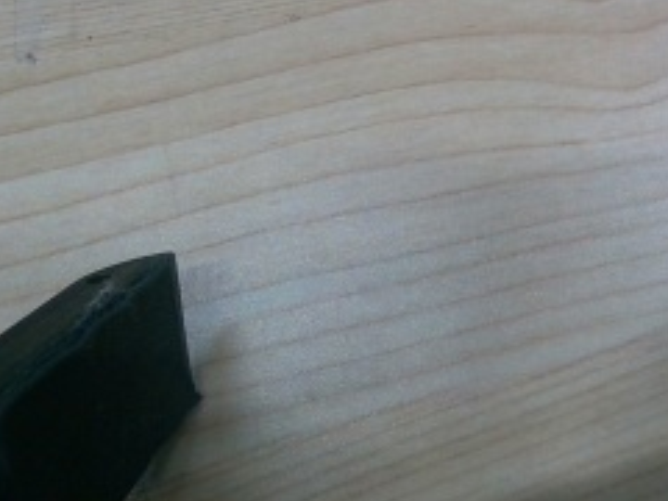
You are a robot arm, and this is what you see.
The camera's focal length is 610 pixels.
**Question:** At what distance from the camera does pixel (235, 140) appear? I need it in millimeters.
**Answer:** Maybe 122 millimeters.

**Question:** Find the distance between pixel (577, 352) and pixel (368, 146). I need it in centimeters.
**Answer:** Straight line: 5.4 centimeters.

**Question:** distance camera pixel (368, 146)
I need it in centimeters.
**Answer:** Around 11.7 centimeters.

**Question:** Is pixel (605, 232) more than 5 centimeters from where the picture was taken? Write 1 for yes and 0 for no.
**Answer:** 1

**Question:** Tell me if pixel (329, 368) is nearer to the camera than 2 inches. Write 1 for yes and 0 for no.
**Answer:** 0

